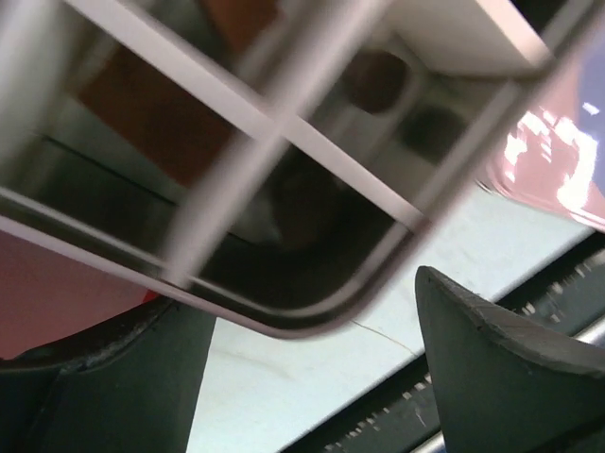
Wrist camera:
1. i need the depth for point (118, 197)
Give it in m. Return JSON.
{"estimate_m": 0.135}
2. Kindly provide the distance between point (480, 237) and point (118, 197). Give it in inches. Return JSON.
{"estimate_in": 5.7}
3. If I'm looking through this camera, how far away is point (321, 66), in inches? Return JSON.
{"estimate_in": 3.3}
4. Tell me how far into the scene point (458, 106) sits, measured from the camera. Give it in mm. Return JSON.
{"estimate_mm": 119}
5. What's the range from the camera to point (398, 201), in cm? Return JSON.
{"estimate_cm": 9.9}
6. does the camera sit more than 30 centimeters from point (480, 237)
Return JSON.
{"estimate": false}
